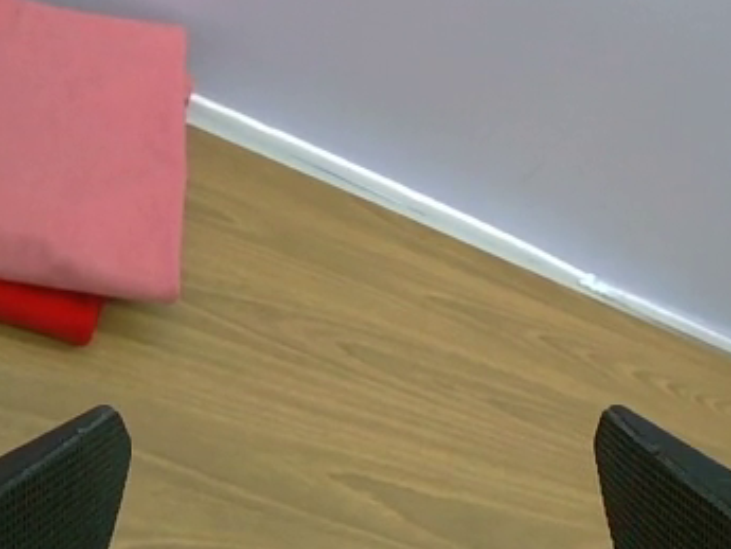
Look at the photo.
nearer of point <441, 215> and point <609, 41>	point <609, 41>
point <380, 363> depth (centimetres)	54.9
distance camera to point <297, 102> (centimetres)	62.2
distance point <212, 215> to point <693, 134> (centimetres)	34.7
